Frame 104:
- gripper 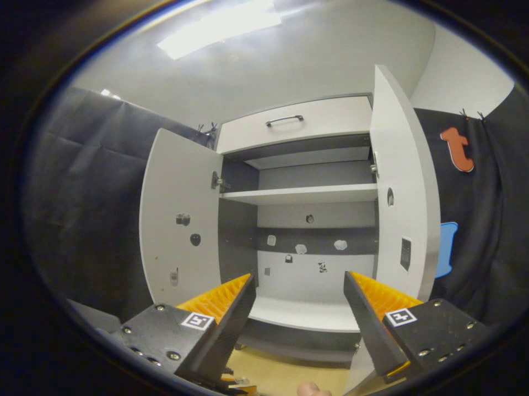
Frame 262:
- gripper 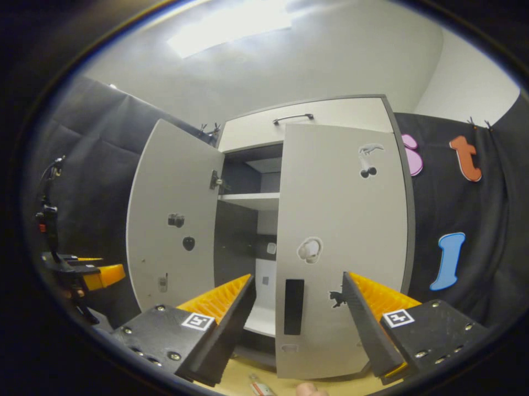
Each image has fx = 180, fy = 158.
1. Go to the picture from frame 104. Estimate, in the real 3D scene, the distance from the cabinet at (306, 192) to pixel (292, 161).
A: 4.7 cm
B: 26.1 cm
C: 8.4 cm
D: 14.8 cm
B
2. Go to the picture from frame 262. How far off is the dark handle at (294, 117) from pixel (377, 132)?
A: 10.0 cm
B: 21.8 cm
B
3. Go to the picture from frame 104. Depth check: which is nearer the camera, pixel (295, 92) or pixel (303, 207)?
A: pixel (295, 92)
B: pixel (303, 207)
B
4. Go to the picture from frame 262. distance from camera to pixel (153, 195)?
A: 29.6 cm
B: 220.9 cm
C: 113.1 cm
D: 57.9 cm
A
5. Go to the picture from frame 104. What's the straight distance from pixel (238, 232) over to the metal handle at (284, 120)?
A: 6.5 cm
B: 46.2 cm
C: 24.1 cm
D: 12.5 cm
B
